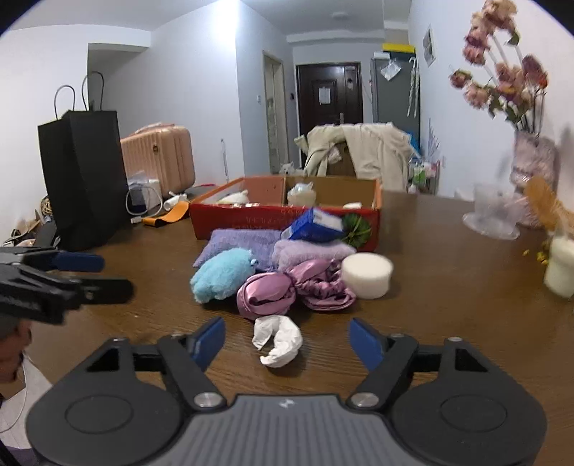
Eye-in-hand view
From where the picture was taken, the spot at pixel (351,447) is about 1.6 inches away.
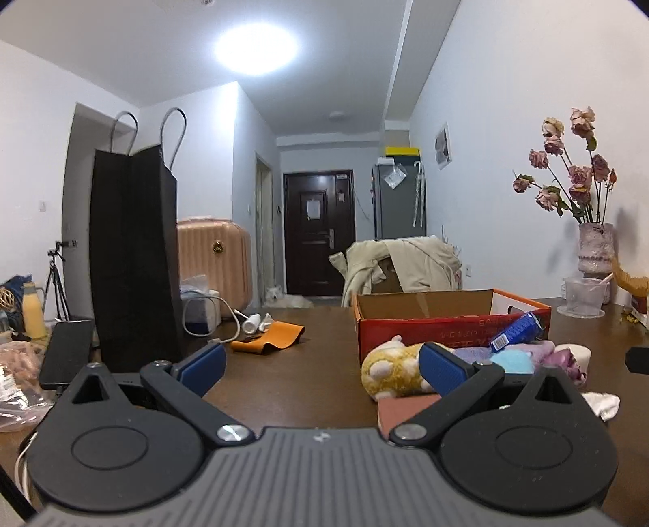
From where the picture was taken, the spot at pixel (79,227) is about 117.7 inches away.
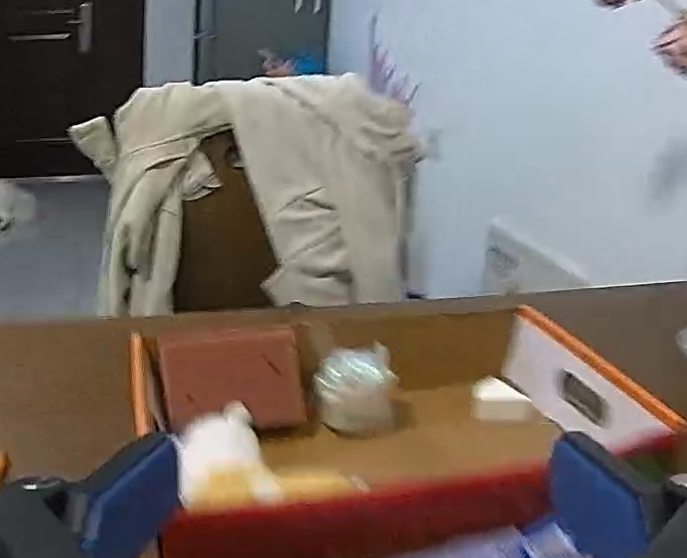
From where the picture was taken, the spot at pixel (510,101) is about 65.6 inches away.
